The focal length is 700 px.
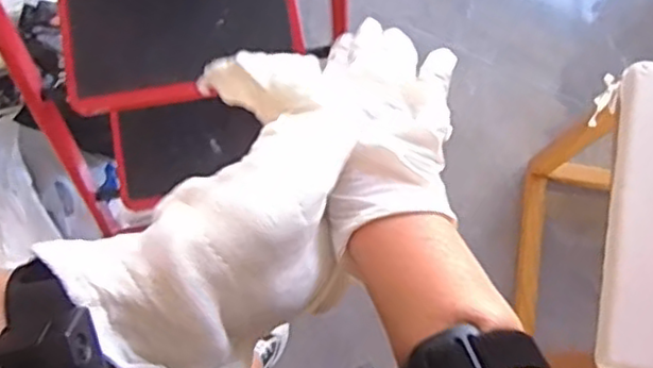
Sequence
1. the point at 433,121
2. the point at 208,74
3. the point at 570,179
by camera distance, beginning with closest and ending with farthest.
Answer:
the point at 433,121
the point at 208,74
the point at 570,179

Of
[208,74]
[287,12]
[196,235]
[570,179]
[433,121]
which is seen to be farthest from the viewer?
[570,179]

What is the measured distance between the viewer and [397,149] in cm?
38.2

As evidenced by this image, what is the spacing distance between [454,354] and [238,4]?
650mm

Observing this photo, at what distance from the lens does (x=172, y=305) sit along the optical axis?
1.055 feet

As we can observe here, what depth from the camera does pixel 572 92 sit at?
135.1cm

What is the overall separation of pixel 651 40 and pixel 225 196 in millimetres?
1324

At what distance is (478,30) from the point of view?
55.08 inches

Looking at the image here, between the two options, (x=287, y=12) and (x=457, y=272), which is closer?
(x=457, y=272)

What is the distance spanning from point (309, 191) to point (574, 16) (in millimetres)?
1257

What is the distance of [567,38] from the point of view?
1.407 meters

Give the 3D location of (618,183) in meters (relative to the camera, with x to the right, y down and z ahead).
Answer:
(0.352, -0.002, 0.857)

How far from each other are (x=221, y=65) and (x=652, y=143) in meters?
0.616

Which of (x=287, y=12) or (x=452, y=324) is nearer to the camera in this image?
(x=452, y=324)

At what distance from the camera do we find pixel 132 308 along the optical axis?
1.053 ft

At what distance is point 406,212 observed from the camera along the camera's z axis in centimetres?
36.3

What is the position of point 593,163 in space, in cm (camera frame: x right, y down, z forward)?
(46.9, -3.8, 124.7)

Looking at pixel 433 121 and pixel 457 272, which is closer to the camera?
pixel 457 272

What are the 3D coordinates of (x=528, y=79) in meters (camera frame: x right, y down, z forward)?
(0.390, -0.204, 1.362)

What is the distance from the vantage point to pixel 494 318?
33.6 centimetres

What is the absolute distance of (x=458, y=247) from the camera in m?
0.364

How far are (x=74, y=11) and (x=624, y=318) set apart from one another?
764 millimetres
